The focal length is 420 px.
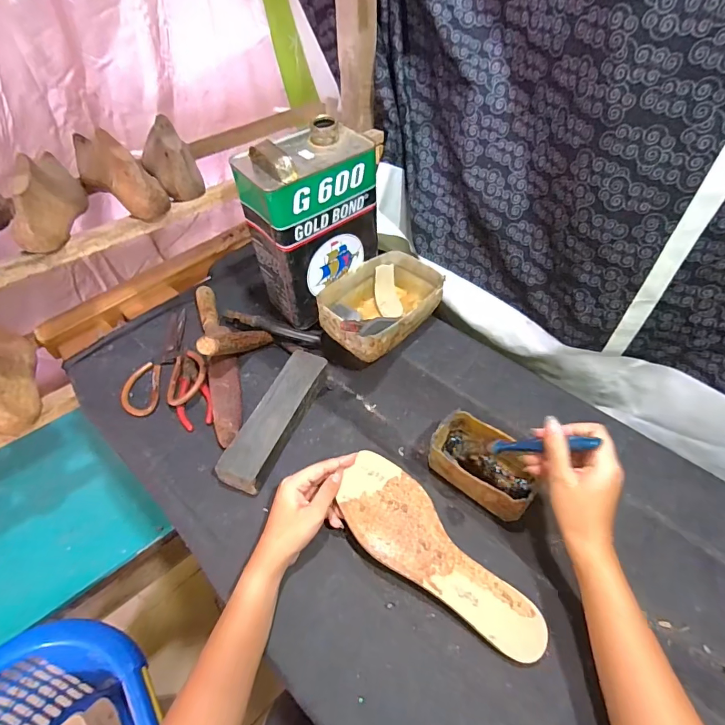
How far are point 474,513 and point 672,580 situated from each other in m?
0.205

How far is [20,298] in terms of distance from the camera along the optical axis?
0.884 metres

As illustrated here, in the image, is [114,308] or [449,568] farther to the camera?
[114,308]

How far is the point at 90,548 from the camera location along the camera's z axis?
2.304ft

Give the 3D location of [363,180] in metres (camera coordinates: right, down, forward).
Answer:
(0.002, -0.235, 0.539)

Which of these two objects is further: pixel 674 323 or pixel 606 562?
pixel 674 323

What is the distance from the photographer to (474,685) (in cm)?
36.4

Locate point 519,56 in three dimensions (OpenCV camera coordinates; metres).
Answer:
(0.217, -0.425, 0.578)

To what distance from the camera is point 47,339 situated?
64.3 cm

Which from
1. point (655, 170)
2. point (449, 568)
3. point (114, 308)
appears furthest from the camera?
point (114, 308)

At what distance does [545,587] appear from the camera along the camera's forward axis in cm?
41.6

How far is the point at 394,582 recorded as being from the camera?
1.386ft

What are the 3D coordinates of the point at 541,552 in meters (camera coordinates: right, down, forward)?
(0.197, 0.208, 0.458)

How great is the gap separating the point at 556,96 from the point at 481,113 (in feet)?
0.404

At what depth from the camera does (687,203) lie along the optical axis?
488 millimetres

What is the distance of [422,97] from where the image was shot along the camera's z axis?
0.723 meters

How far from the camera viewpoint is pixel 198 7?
84.7 centimetres

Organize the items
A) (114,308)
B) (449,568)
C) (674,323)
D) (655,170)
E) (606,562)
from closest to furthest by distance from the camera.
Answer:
(606,562)
(449,568)
(655,170)
(674,323)
(114,308)

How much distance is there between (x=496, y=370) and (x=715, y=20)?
0.418 metres

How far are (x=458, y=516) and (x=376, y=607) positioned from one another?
12.9 cm

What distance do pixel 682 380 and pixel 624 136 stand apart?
39.0cm

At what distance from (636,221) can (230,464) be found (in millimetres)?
577
